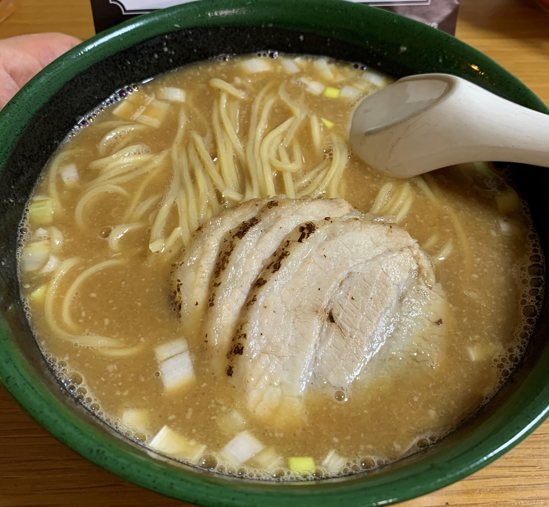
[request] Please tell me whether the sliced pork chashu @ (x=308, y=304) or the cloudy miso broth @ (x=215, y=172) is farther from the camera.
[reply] The more distant is the cloudy miso broth.
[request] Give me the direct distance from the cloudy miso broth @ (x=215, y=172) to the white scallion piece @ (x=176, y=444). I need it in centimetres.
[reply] The distance is about 11.0 centimetres.
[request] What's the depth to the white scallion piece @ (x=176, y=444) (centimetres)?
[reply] Looks like 23.1 centimetres.
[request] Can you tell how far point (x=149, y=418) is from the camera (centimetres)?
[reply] Looks like 23.5 centimetres.
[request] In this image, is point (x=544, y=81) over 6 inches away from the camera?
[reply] yep
